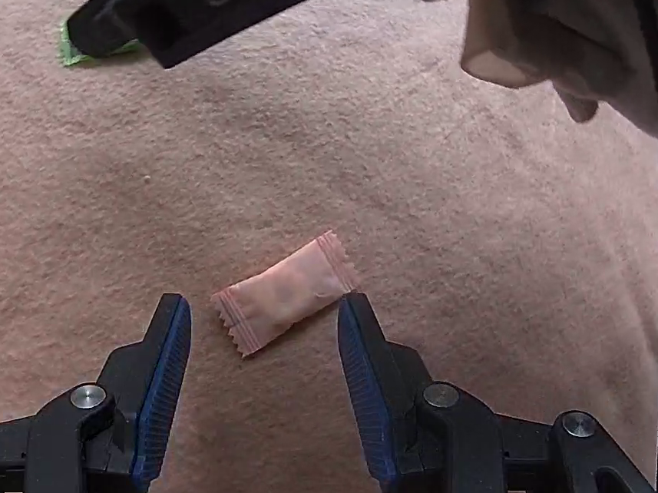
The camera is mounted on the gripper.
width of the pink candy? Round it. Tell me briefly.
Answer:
2 cm, roughly.
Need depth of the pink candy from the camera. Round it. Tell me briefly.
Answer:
Roughly 15 cm from the viewpoint.
